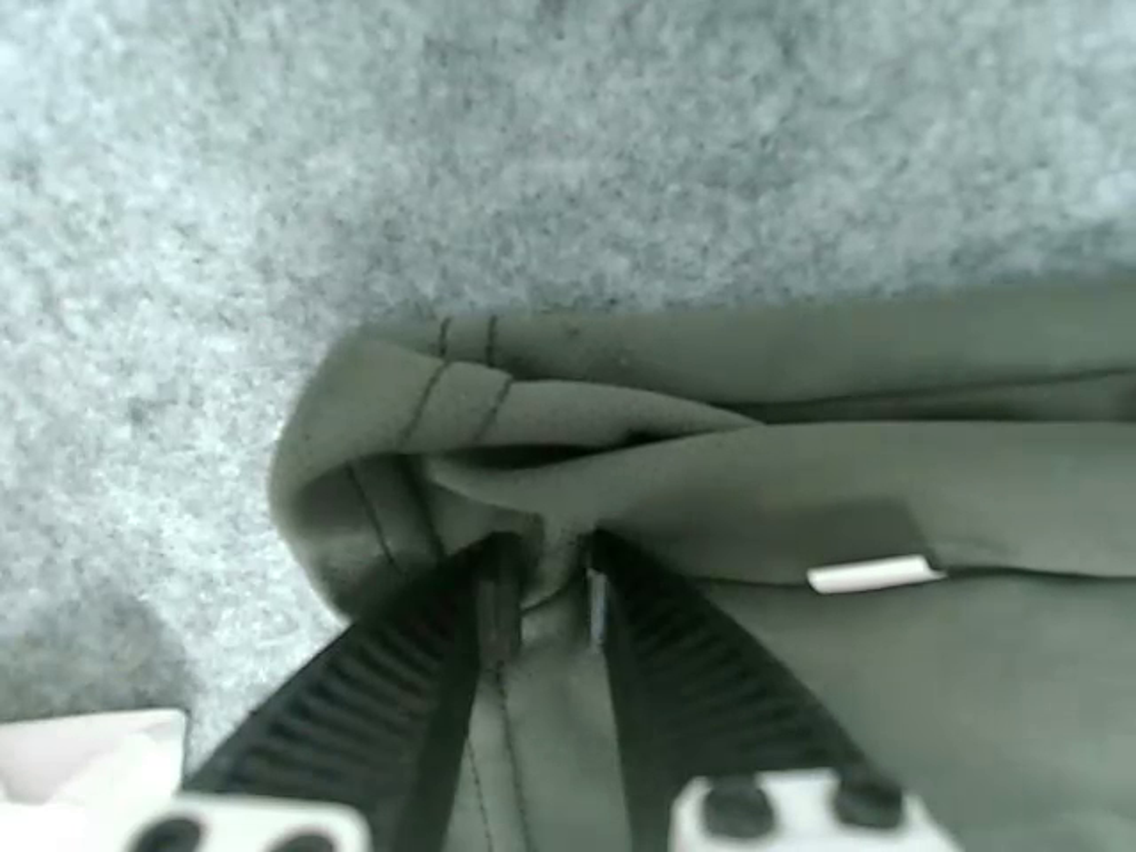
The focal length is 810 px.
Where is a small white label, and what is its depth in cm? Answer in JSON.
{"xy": [870, 572], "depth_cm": 12.6}
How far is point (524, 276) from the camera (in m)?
0.122
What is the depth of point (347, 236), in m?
0.119
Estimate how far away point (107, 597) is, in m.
0.143
